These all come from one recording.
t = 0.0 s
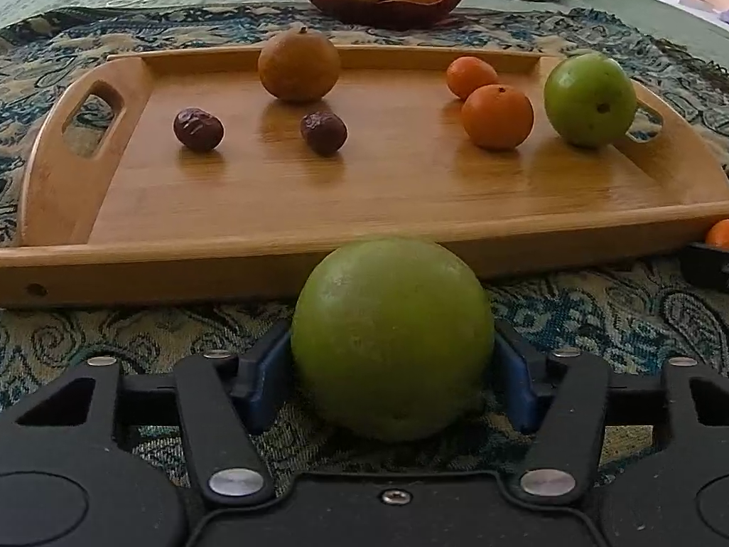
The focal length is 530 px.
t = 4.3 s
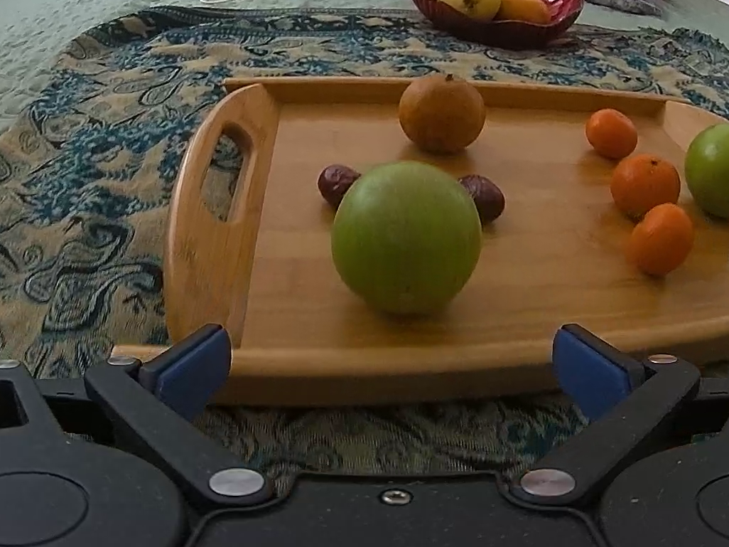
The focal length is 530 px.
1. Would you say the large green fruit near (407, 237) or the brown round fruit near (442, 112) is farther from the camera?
The brown round fruit.
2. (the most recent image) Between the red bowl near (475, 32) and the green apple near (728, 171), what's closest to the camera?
The green apple.
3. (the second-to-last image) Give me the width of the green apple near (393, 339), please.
About 50 millimetres.
